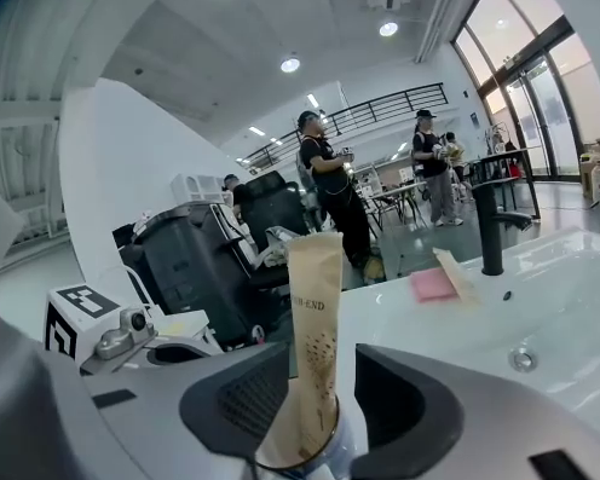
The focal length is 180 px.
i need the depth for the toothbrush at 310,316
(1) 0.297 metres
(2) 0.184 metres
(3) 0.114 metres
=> 3
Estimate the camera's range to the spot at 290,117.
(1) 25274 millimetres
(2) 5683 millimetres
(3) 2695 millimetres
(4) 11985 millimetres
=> 2
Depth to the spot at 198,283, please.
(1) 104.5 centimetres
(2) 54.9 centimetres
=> 1
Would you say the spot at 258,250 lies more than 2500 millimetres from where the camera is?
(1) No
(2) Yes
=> 1
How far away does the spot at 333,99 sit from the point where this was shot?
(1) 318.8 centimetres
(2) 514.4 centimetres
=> 2
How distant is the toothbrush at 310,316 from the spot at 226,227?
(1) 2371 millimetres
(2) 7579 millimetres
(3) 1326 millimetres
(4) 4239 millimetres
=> 3
